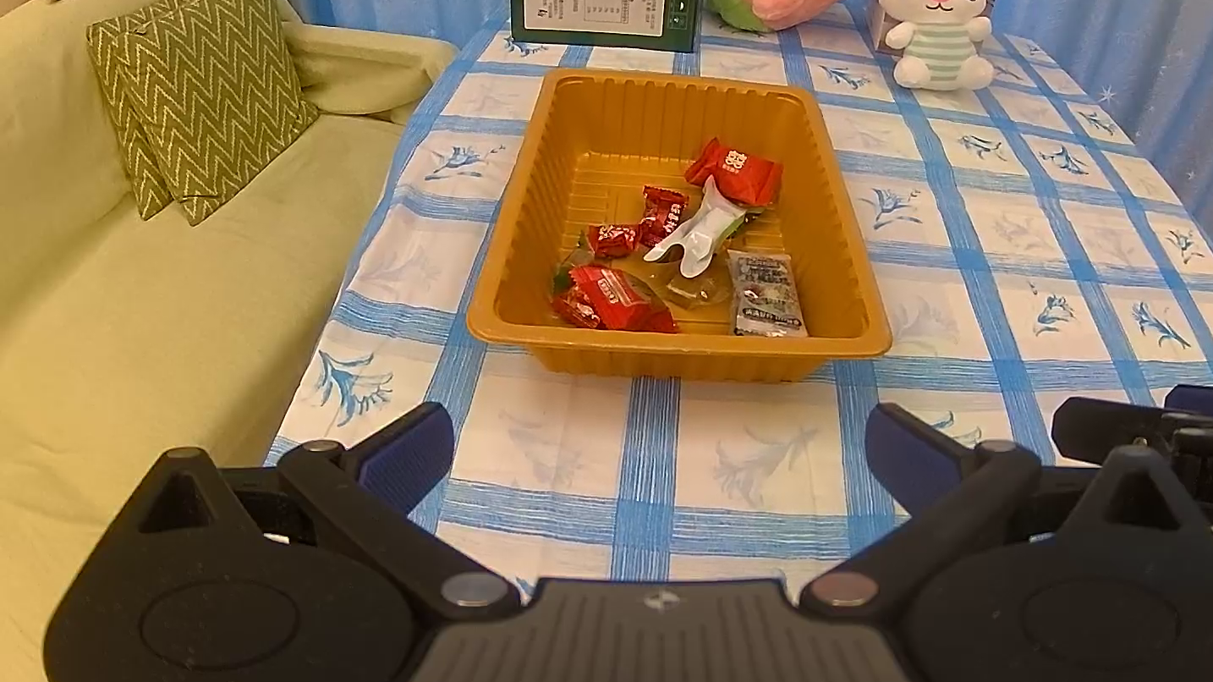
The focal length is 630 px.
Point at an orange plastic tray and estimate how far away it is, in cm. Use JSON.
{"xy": [610, 117], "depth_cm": 50.3}
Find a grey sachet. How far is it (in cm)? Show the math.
Pixel: (765, 296)
Edges: (732, 296), (796, 291)
Span in pixels = √((796 − 732)² + (296 − 291)²) = 64 px
Physical span ≈ 4.0 cm
Distance = focal length × physical span / span in pixels = 630 × 4.0 / 64 = 39.4 cm
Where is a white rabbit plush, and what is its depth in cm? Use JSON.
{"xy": [935, 2], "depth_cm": 59.1}
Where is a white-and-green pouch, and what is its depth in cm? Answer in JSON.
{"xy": [697, 232], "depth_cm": 41.8}
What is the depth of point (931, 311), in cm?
41.7
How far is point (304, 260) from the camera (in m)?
0.88
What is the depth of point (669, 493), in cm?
31.2
